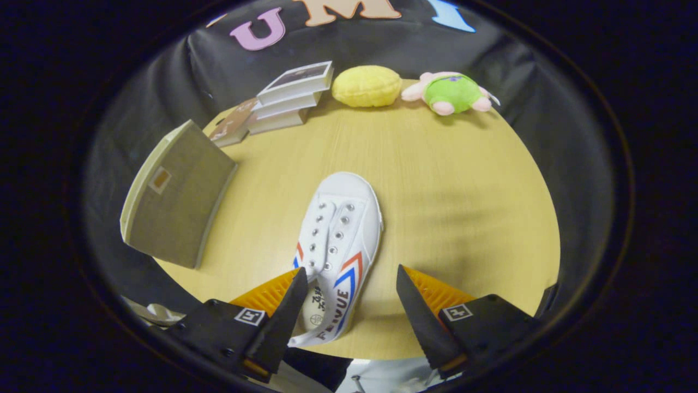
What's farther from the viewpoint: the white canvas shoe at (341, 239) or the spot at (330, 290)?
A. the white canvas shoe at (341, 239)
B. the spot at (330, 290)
A
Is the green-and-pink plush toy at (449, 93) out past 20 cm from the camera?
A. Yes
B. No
A
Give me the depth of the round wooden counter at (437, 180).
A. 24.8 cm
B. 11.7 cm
A
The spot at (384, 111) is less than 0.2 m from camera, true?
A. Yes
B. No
B
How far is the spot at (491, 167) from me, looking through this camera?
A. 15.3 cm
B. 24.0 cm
B
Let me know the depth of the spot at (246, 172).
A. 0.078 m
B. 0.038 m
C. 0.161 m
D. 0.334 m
D
